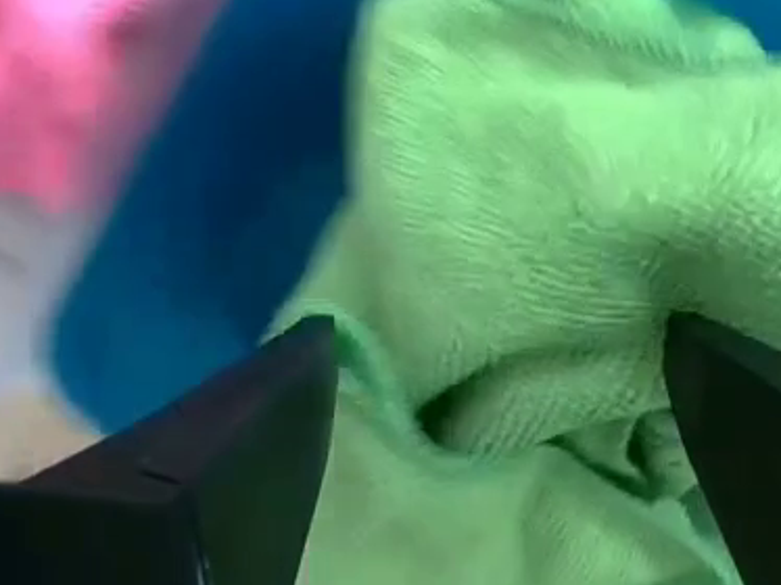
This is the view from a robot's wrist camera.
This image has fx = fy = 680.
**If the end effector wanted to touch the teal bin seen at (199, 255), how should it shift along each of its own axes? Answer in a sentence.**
The fingertips will meet the teal bin seen at (199, 255) after a gripper-frame move of 96 mm to the left, 36 mm down and 119 mm forward.

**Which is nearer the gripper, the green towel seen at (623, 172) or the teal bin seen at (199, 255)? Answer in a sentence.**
Between the teal bin and the green towel, my fingertips are closest to the green towel.

